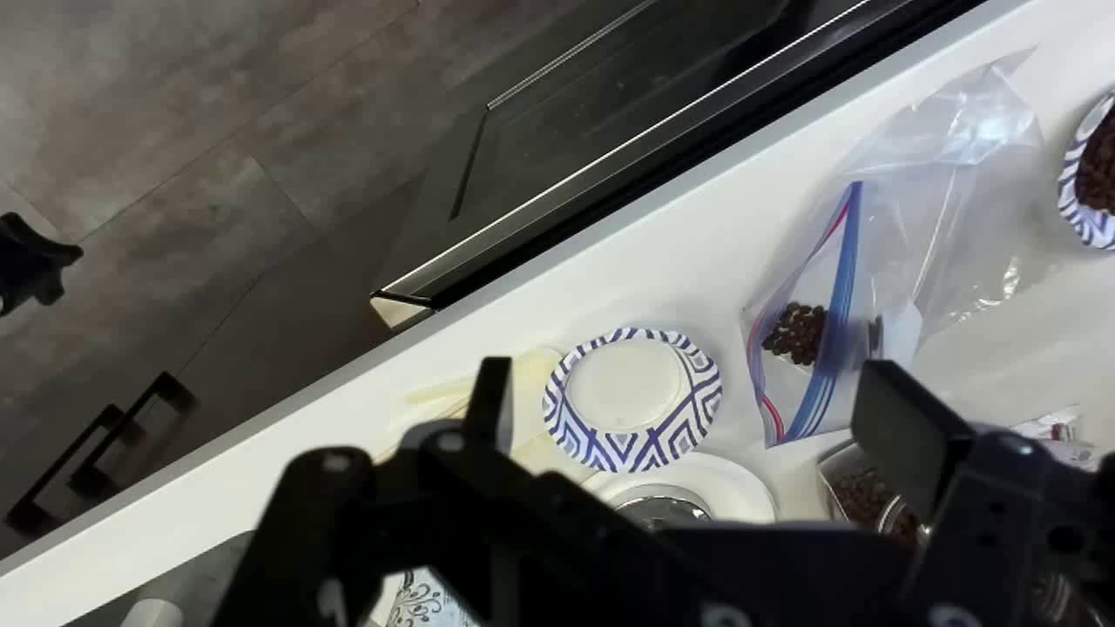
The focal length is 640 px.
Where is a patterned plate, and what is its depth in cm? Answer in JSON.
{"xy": [617, 451], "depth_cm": 56.9}
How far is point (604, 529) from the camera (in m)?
0.086
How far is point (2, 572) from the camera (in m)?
0.673
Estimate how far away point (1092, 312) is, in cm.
54.7
